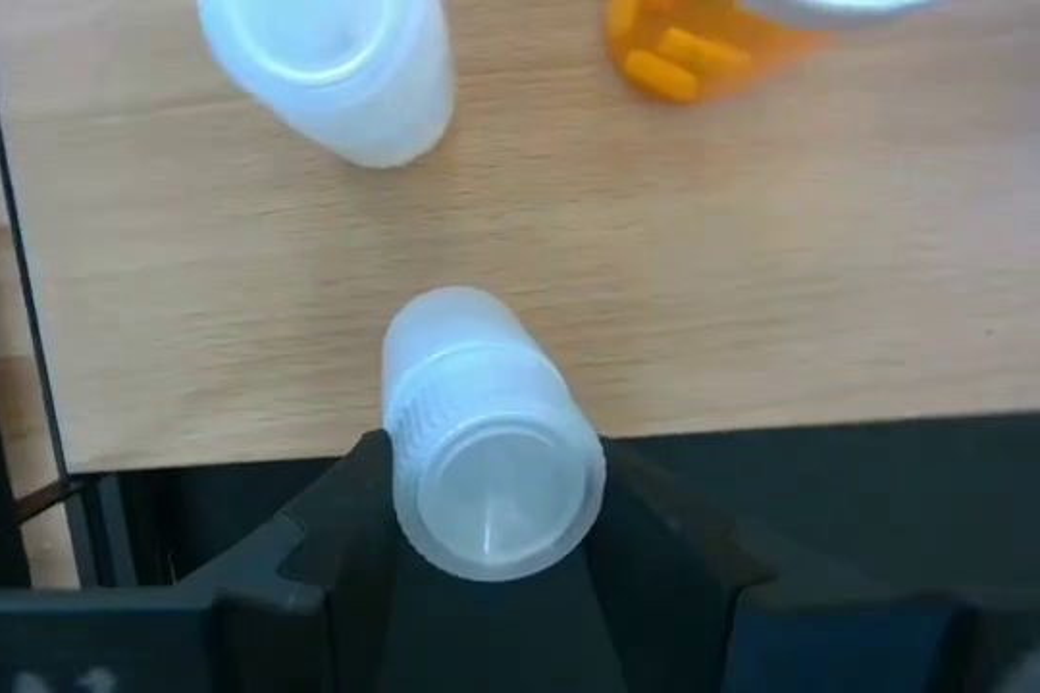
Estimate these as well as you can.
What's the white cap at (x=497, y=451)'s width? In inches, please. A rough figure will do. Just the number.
1

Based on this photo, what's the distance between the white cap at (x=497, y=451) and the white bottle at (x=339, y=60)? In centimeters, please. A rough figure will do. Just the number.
6

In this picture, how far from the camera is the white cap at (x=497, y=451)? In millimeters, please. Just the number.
87

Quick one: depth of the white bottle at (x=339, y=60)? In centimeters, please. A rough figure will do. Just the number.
8

